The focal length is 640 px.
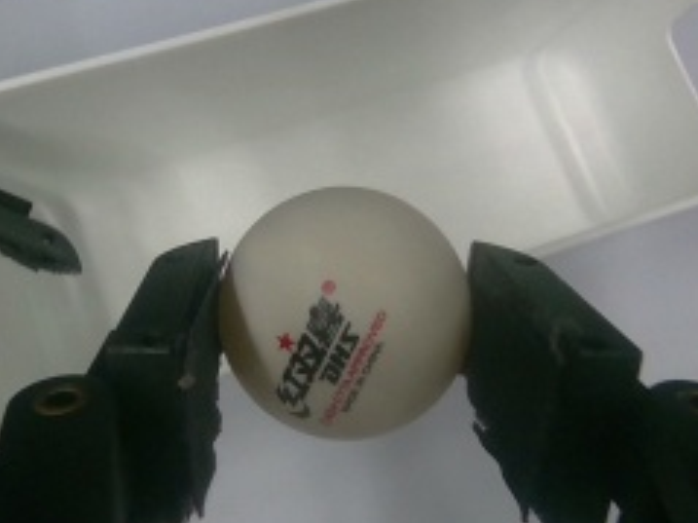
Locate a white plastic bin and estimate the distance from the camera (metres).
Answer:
[422,71], 0.283 metres

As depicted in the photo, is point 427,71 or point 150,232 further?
point 427,71

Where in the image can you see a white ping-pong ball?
(340, 308)

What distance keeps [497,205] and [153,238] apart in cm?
15.1

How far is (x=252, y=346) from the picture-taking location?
8.8 centimetres

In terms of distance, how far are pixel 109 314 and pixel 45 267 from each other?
9.4 centimetres

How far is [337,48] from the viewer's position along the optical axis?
0.737ft

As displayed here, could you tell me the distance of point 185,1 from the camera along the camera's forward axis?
29.1 cm

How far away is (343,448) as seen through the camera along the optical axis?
258 millimetres

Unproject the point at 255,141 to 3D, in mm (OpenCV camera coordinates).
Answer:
(-41, -52, 272)

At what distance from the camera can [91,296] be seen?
0.250 metres

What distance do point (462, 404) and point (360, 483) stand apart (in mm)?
54

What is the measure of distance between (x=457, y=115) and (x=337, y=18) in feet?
0.345

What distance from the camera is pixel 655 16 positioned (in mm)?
257

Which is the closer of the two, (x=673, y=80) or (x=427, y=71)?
(x=673, y=80)

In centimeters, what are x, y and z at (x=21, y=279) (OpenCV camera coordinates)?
(-12.2, 0.7, 22.5)

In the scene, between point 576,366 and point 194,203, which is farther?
point 194,203

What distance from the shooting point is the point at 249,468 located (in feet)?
0.821

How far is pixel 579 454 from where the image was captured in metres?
0.076
